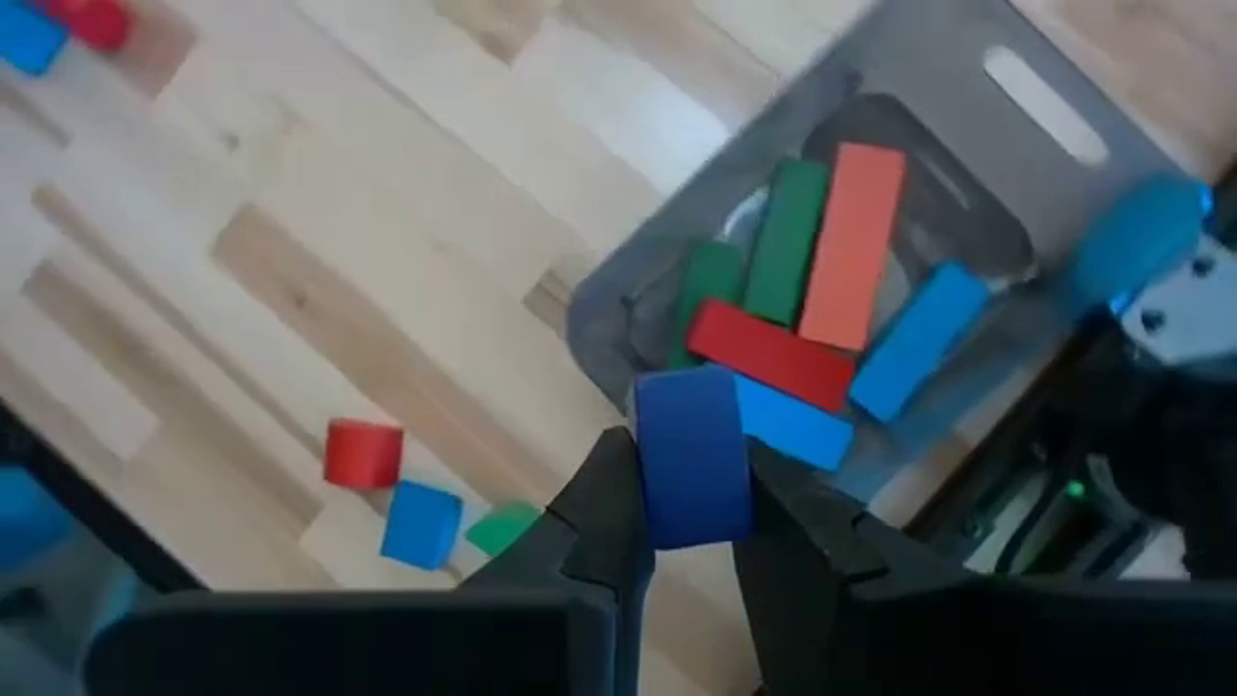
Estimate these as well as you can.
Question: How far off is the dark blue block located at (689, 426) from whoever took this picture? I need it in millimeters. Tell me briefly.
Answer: Close to 89 millimetres.

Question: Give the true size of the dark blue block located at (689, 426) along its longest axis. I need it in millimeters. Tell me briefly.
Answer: Probably 24 millimetres.

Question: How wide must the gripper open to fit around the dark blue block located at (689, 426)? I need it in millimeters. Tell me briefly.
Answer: Somewhere near 15 millimetres.

